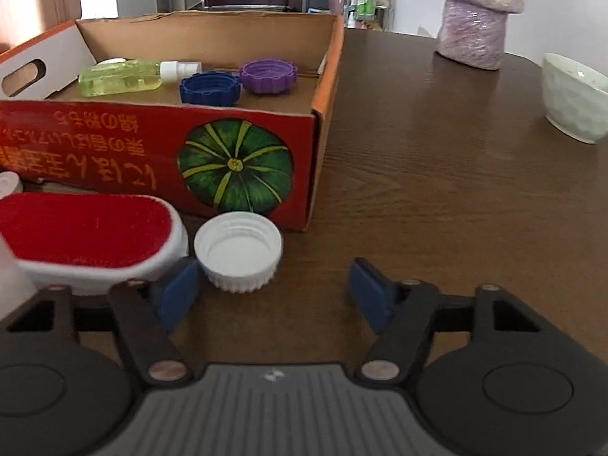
So the gripper opens to 3 in. Is the purple lid seen at 267,76 too wide for it?
1. Yes
2. No
Answer:
2. No
Is the white cap seen at 238,248 slimmer than 0.65 in?
1. Yes
2. No
Answer:
2. No
For the blue lid seen at 213,87 to reach the location of the purple lid seen at 267,76, what distances along the camera's left/right, up/down and forward/back are needed?
1. 1.9 in right; 0.3 in up; 0.0 in back
2. 1.9 in left; 0.3 in up; 0.0 in back
Answer:
1. 1.9 in right; 0.3 in up; 0.0 in back
Measured from the white cap seen at 238,248, is the blue lid seen at 213,87 up or down in the camera frame?
1. down
2. up
Answer:
2. up
To get to the purple lid seen at 267,76, does the cardboard box seen at 254,155 need to travel up or down in the frame?
1. down
2. up
Answer:
2. up
